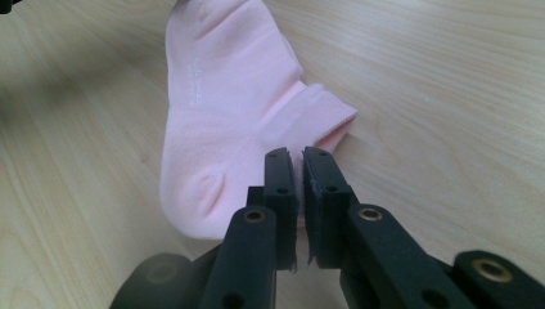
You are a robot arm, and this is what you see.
Straight-line distance, the sock at pixel (219, 116) to the surface at (44, 153)?

12 centimeters.

Find the depth of the surface at (491, 245).

10 centimeters.

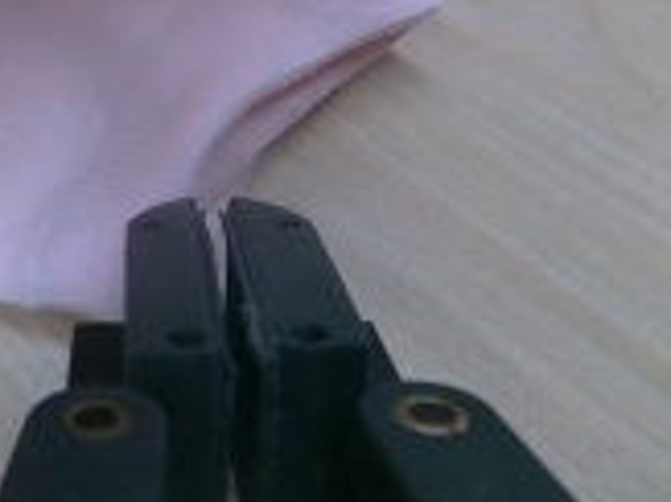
Straight-line distance, the surface at (302, 388) to the sock at pixel (47, 80)?

7 centimeters.

Find the depth of the surface at (199, 248).

8 centimeters.

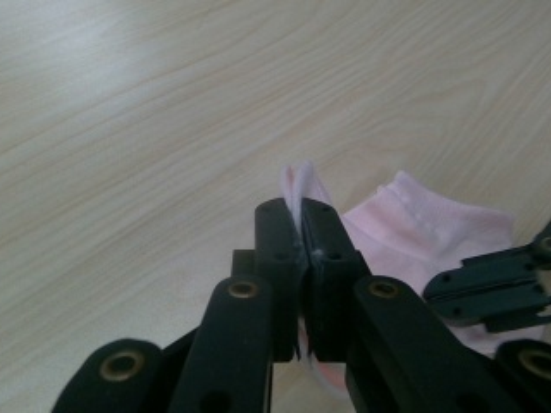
Straight-line distance, the sock at pixel (424, 221) to the surface at (481, 183)?

6 centimeters.

Find the depth of the surface at (515, 47).

31 centimeters.

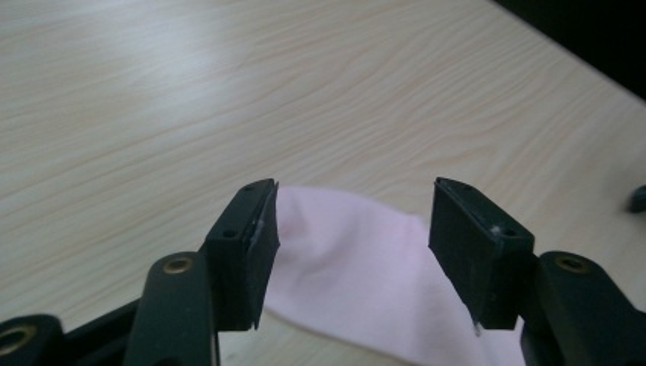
Straight-line distance, the surface at (128, 16) to the cloth at pixel (358, 267)?

26 centimeters.

Find the depth of the cloth at pixel (358, 267).

18 centimeters.

